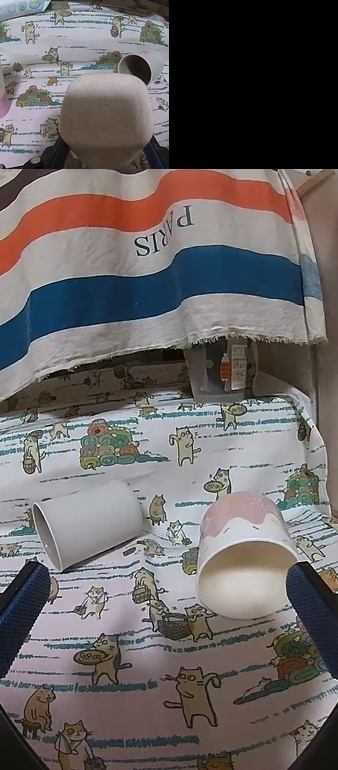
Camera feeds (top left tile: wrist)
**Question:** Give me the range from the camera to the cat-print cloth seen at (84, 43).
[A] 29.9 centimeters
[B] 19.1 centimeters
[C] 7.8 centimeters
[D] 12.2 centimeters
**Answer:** A

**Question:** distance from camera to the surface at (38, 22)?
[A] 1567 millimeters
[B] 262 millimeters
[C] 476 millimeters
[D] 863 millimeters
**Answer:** B

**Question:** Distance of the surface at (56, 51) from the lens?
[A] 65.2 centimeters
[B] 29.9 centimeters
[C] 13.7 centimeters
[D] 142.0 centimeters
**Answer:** B

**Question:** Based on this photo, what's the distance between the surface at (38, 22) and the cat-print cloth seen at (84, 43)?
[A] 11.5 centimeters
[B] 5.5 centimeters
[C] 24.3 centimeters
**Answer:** A

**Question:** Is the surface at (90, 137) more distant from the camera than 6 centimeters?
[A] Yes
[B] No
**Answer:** A

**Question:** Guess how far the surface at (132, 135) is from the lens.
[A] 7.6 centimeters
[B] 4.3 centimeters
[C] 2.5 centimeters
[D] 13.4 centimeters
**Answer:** A

